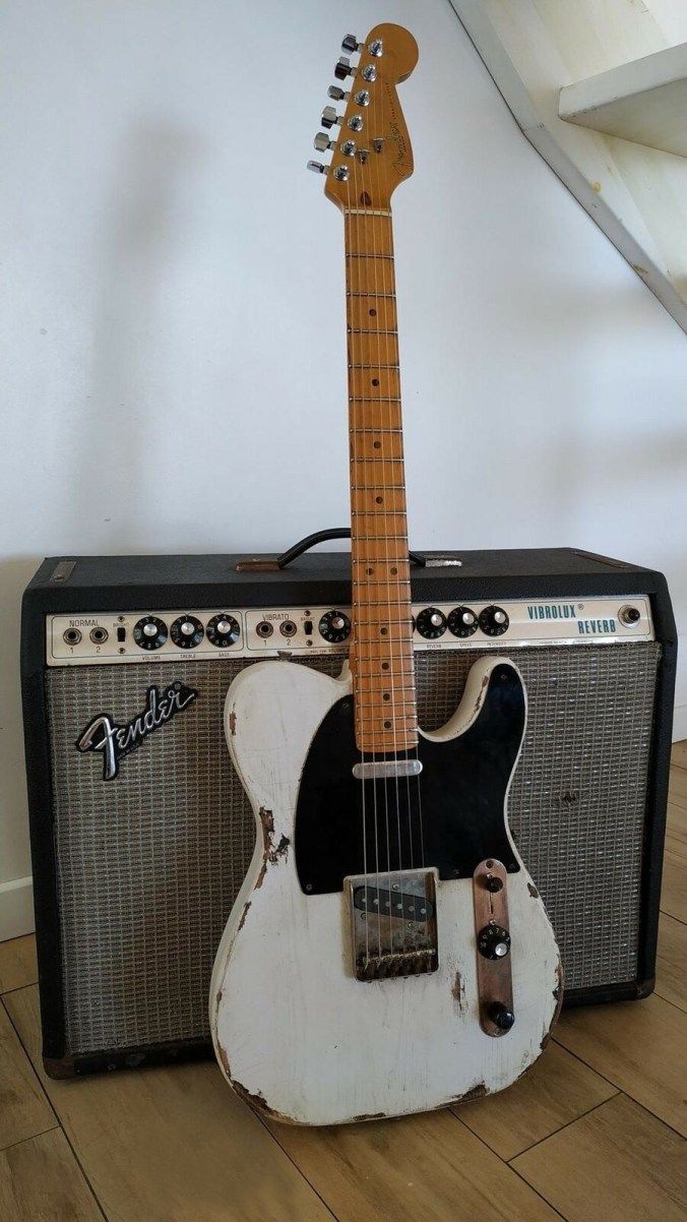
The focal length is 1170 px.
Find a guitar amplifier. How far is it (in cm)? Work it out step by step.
Position in the image: (193, 808)
Opposite edges: (32, 812), (668, 700)
Size in the image = √((668 − 32)² + (812 − 700)²) = 646 px
Real size ≈ 62.7 cm
Depth = focal length × real size / size in the image = 1170 × 62.7 / 646 = 113.6 cm
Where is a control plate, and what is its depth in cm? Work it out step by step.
Position in the image: (309, 633)
Opposite edges: (50, 638), (651, 623)
Size in the image = √((651 − 50)² + (638 − 623)²) = 601 px
Real size ≈ 57.8 cm
Depth = focal length × real size / size in the image = 1170 × 57.8 / 601 = 112.5 cm
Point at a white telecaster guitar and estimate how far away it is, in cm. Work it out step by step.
Position in the image: (373, 794)
Opposite edges: (373, 34), (381, 1111)
Size in the image = √((381 − 373)² + (1111 − 34)²) = 1077 px
Real size ≈ 99.6 cm
Depth = focal length × real size / size in the image = 1170 × 99.6 / 1077 = 108.2 cm
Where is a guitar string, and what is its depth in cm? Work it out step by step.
Position in the image: (389, 626)
Opposite edges: (377, 88), (389, 950)
Size in the image = √((389 − 377)² + (950 − 88)²) = 862 px
Real size ≈ 79.4 cm
Depth = focal length × real size / size in the image = 1170 × 79.4 / 862 = 107.8 cm
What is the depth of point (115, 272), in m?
1.31
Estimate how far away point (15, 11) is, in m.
1.23
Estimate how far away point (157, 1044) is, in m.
1.16
